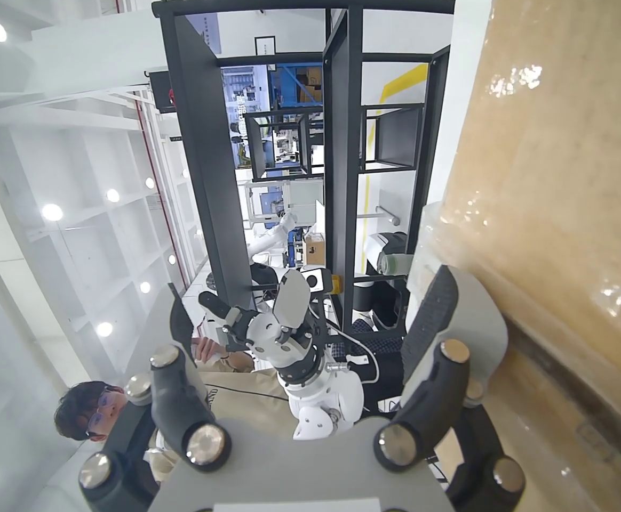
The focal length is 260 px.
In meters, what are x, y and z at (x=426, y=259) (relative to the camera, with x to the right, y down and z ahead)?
(0.058, 0.004, 0.129)

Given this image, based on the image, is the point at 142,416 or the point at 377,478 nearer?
the point at 377,478

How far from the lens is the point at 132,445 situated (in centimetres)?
6.8

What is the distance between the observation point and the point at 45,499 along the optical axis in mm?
2410

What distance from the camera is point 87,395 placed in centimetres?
84.7

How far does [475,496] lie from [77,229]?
4.49 metres

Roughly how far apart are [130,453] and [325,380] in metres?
0.29

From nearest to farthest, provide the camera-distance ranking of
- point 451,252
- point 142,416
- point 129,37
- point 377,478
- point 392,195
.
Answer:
point 377,478 < point 142,416 < point 451,252 < point 392,195 < point 129,37

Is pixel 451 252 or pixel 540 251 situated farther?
pixel 451 252

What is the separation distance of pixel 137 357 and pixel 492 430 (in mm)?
112

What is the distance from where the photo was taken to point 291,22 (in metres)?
2.88

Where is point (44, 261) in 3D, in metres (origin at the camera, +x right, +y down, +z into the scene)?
(-3.050, 0.078, 2.872)

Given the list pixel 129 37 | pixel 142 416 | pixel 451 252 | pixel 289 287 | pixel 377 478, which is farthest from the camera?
pixel 129 37

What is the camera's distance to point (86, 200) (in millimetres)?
3485

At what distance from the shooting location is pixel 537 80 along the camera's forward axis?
0.244 feet

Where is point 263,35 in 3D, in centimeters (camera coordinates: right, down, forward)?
(-54.1, -251.3, 289.8)

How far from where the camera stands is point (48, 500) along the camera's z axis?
7.942 ft

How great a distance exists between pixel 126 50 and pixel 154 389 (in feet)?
13.49

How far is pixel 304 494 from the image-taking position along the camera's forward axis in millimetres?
49

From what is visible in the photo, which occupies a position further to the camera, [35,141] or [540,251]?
[35,141]

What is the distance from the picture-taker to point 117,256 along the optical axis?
3.90m

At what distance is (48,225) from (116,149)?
1.58 meters

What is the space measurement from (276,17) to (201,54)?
320.1 cm
